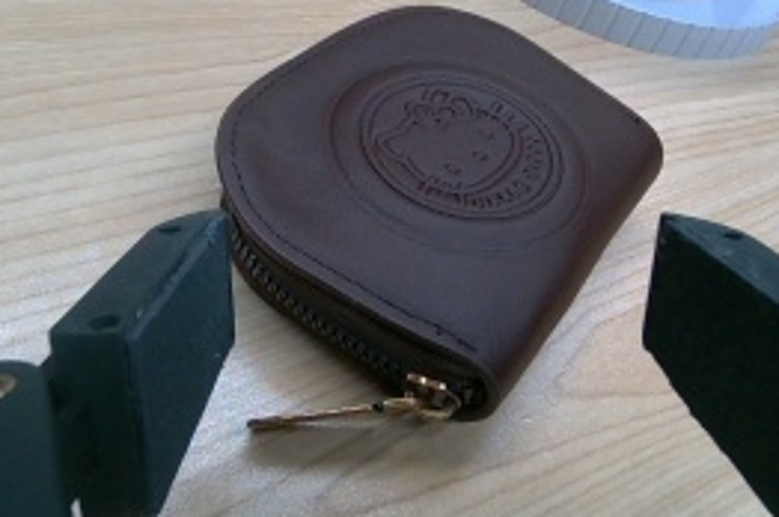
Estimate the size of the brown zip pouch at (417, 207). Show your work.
Real size ~ 8.5 cm
Edge pixels: (248, 91), (564, 308)
Size in the image = sqrt((564 - 248)**2 + (308 - 91)**2) = 383 px
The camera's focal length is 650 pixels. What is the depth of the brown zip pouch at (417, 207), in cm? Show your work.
Distance = focal length * real size / size in the image = 650 * 8.5 / 383 = 14.4 cm
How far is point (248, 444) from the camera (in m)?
0.124
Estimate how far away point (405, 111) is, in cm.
15.7
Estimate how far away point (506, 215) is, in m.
0.142
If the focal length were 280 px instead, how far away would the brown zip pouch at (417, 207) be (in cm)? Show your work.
Distance = focal length * real size / size in the image = 280 * 8.5 / 383 = 6.2 cm
